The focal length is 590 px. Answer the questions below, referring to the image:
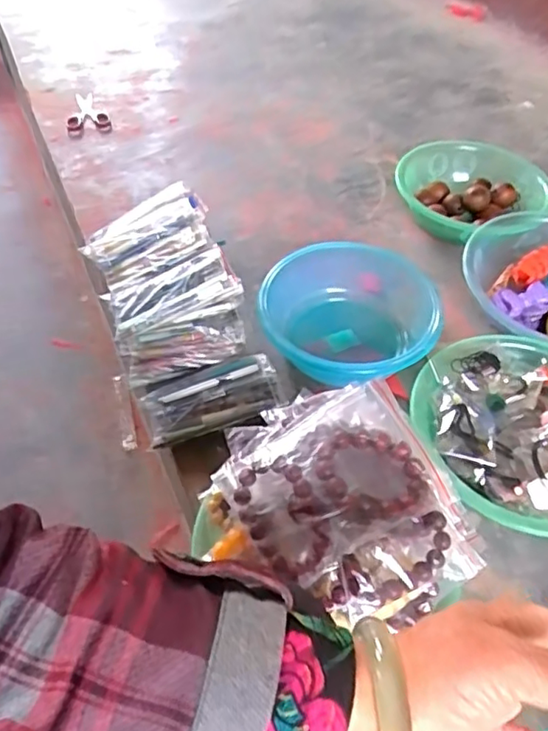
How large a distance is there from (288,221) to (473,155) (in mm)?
330

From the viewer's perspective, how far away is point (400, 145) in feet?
3.696

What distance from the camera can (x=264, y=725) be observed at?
246 millimetres

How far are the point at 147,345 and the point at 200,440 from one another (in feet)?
0.470

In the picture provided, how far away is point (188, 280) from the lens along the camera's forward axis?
0.712 m

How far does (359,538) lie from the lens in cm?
44.9

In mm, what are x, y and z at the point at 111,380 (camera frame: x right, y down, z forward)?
(-273, 24, 978)

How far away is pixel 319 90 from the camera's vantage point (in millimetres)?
1234

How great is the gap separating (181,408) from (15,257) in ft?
2.128

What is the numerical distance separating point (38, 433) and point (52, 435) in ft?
0.085

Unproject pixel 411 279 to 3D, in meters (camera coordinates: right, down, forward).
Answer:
(0.193, -0.123, 0.830)

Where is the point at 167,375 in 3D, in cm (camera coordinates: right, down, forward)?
(-13.6, 1.3, 74.2)

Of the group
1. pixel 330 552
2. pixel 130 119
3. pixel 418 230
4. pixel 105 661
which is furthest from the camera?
pixel 130 119

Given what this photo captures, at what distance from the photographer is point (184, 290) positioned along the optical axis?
70.8 centimetres

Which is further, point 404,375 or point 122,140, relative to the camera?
point 122,140

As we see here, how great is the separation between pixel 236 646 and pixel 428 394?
46.2 centimetres

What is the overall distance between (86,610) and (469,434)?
47.0 cm

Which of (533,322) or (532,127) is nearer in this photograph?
(533,322)

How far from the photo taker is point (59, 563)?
0.874 ft

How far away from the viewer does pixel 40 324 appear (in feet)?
3.537

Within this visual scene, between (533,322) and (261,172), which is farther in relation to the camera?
(261,172)

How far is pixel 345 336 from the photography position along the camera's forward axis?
0.785 m

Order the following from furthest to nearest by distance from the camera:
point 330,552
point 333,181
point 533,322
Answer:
1. point 333,181
2. point 533,322
3. point 330,552
